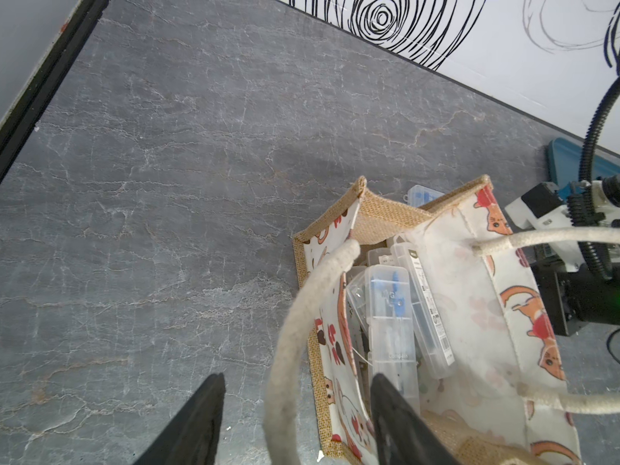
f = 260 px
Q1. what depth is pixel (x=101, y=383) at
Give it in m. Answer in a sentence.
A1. Seen from the camera, pixel (x=101, y=383) lies at a depth of 0.223 meters.

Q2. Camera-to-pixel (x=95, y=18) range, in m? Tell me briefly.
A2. The camera's distance to pixel (x=95, y=18) comes out to 0.325 meters.

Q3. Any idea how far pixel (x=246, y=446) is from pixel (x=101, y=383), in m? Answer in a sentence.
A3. In the real scene, pixel (x=246, y=446) and pixel (x=101, y=383) are separated by 0.143 meters, point to point.

